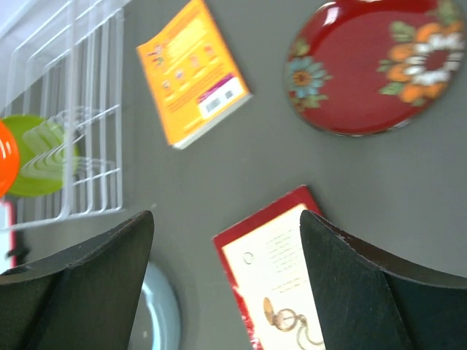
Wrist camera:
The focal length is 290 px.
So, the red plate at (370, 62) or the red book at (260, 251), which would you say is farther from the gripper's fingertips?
the red plate

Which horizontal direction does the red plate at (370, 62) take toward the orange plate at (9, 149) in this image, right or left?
left

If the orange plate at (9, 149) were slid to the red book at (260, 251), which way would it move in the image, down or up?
down

